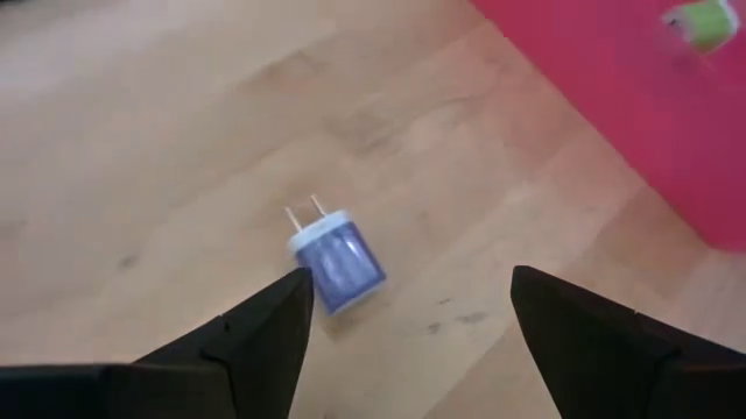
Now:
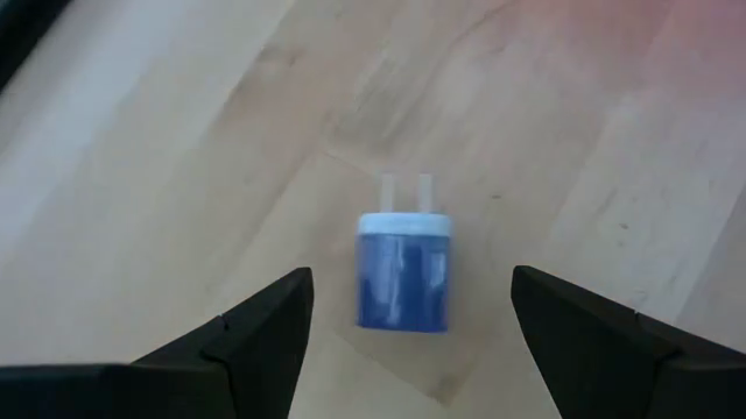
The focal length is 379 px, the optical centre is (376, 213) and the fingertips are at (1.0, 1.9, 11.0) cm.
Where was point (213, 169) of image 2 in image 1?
[226, 116]
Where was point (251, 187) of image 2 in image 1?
[252, 142]
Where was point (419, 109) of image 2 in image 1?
[393, 137]
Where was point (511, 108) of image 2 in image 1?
[453, 163]
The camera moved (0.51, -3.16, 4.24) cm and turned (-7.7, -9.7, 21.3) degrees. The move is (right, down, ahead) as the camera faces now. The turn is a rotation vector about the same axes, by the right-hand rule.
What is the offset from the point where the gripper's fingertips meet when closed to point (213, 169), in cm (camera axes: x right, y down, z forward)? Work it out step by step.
Match in image 1: (226, 116)
Lens distortion: small
With the camera's turn undone = (226, 116) rotated by (7.7, 9.7, -21.3) degrees = (258, 117)
Disparity in y = 117 - 169 = -52 px
Pixels from centre = 117 - 213 = -96 px
Depth = (focal length * move down - pixels from centre * move ahead) / disparity = (379 * (-3.16) - (-96) * 4.24) / (-52) = (-1197.64 - (-407.04)) / (-52) = -790.6 / (-52) = 15.2 cm
Right of the camera = (x - centre x) * depth / focal length = (213 - 376) * 15.2 / 379 = -6.5 cm
Down from the camera = (y - centre y) * depth / focal length = (169 - 213) * 15.2 / 379 = -1.8 cm
From the fingertips = (right, down, depth) - fingertips = (-6.5, -1.8, 15.2) - (1.0, 1.9, 11.0) = (-7.5, -3.7, 4.2) cm
Between the fingers? no
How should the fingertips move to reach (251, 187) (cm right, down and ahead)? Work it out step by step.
Match in image 1: (252, 142)
Lens distortion: small
With the camera's turn undone = (252, 142) rotated by (7.7, 9.7, -21.3) degrees = (290, 131)
Disparity in y = 131 - 187 = -56 px
Pixels from centre = 131 - 213 = -82 px
Depth = (focal length * move down - pixels from centre * move ahead) / disparity = (379 * (-3.16) - (-82) * 4.24) / (-56) = (-1197.64 - (-347.68)) / (-56) = -849.96 / (-56) = 15.2 cm
Right of the camera = (x - centre x) * depth / focal length = (251 - 376) * 15.2 / 379 = -5.0 cm
Down from the camera = (y - centre y) * depth / focal length = (187 - 213) * 15.2 / 379 = -1.0 cm
From the fingertips = (right, down, depth) - fingertips = (-5.0, -1.0, 15.2) - (1.0, 1.9, 11.0) = (-6.0, -2.9, 4.2) cm
Between the fingers? no
